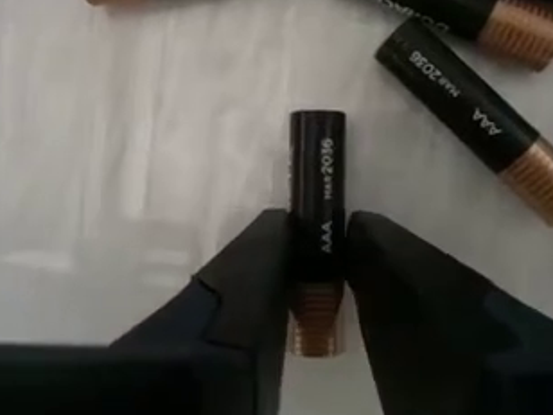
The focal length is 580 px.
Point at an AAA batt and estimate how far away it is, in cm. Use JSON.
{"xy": [316, 185], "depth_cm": 8.8}
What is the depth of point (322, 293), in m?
0.089
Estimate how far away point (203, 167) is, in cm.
9.3
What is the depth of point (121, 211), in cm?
9.5
